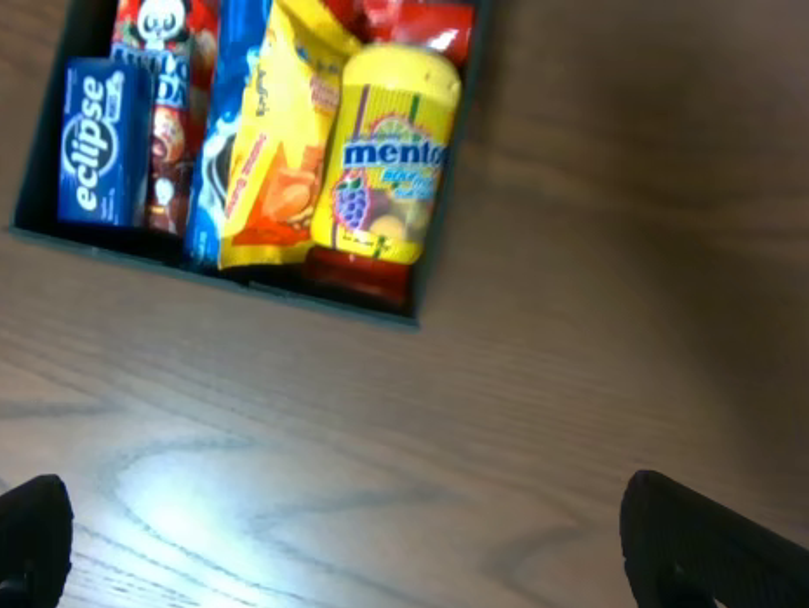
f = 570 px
If the blue mint packet seen at (108, 86) and the yellow packet seen at (291, 96) got mixed up and traded places, where would the blue mint packet seen at (108, 86) sit relative to the yellow packet seen at (291, 96) afterward, right or left?
A: right
B: left
A
Suppose a gust pushed the blue mint packet seen at (108, 86) rightward in the camera's view. Would that bring it nearer to the yellow packet seen at (291, 96) side to side?
A: yes
B: no
A
